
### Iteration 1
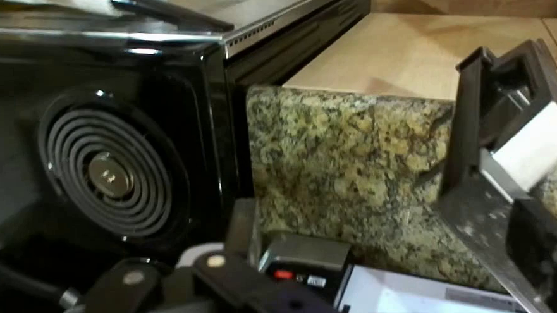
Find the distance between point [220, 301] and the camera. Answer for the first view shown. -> 4.1 in
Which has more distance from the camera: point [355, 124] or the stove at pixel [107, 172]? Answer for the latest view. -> the stove at pixel [107, 172]

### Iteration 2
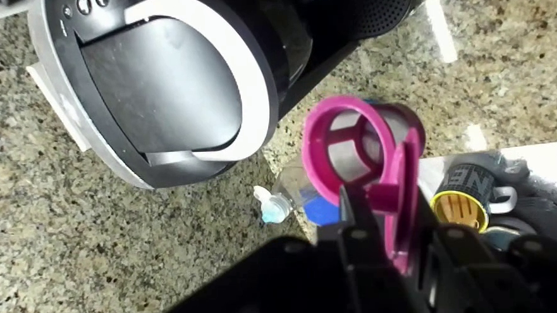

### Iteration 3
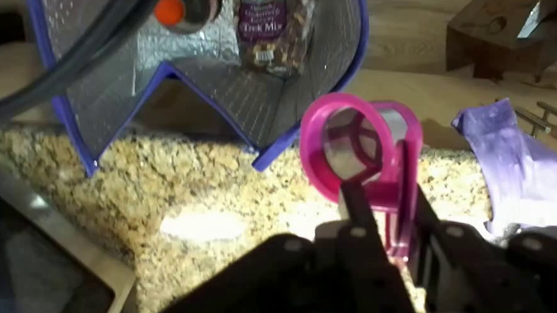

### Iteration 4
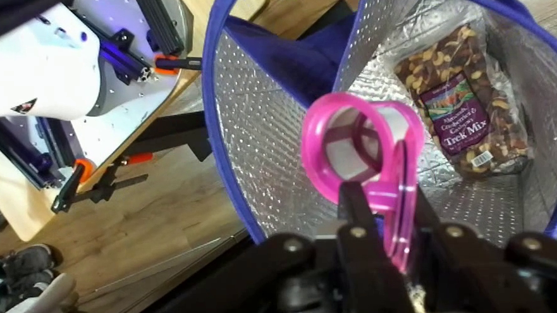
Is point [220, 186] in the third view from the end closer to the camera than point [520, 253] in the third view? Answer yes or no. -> no
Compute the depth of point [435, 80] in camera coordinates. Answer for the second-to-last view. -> 48.0 in
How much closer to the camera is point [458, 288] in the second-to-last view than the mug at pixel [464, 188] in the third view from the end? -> 24.3 in
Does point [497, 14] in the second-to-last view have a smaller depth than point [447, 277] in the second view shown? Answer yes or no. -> no
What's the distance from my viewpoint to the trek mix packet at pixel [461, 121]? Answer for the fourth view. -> 24.1 in
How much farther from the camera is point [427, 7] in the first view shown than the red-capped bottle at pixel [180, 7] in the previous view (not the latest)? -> 25.4 in
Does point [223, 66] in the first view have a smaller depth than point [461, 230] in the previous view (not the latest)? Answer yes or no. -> no
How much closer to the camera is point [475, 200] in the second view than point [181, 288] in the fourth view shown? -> 13.3 in
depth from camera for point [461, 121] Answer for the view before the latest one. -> 25.5 in
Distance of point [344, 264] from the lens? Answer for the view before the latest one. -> 4.2 in
